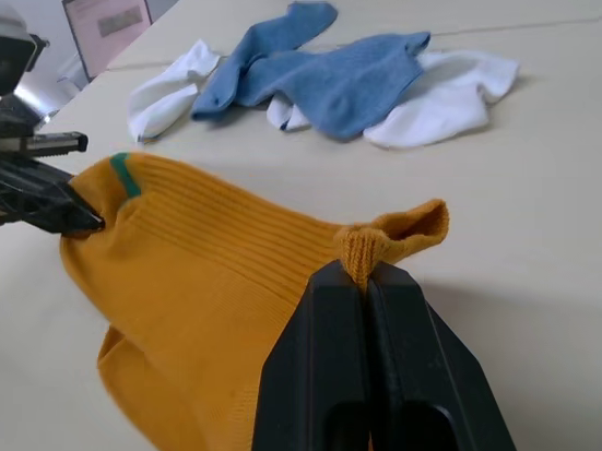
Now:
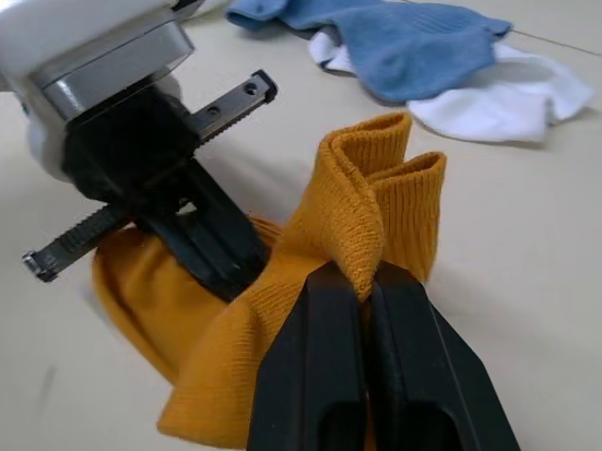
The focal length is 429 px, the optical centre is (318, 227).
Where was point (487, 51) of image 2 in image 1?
[413, 65]
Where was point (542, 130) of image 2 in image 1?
[483, 114]
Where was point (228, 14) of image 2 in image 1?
[193, 115]
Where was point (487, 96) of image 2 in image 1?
[429, 100]
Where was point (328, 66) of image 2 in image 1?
[288, 126]
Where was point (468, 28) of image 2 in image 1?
[392, 51]
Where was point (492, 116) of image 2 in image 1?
[437, 117]
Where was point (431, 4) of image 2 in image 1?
[355, 43]
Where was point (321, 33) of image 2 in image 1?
[273, 101]
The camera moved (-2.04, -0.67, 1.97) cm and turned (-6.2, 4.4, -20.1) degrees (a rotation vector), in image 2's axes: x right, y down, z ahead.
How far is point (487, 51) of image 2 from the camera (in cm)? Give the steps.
Match in image 1: (413, 65)
Lens distortion: small
With the camera's turn undone = (413, 65) rotated by (6.2, -4.4, 20.1) degrees = (442, 53)
Parallax in x = 442 − 487 = -45 px
Pixels from centre = 442 − 318 = 124 px
Depth = (focal length × move right − pixels from centre × move ahead) ÷ parallax = (429 × (-2.04) − 124 × 1.97) ÷ (-45) = (-875.16 − 244.28) ÷ (-45) = -1119.44 ÷ (-45) = 24.9 cm
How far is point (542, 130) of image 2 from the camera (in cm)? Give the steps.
Match in image 1: (483, 114)
Lens distortion: small
With the camera's turn undone = (483, 114) rotated by (6.2, -4.4, 20.1) degrees = (487, 127)
Parallax in x = 487 − 542 = -55 px
Pixels from centre = 487 − 318 = 169 px
Depth = (focal length × move right − pixels from centre × move ahead) ÷ parallax = (429 × (-2.04) − 169 × 1.97) ÷ (-55) = (-875.16 − 332.93) ÷ (-55) = -1208.09 ÷ (-55) = 22.0 cm
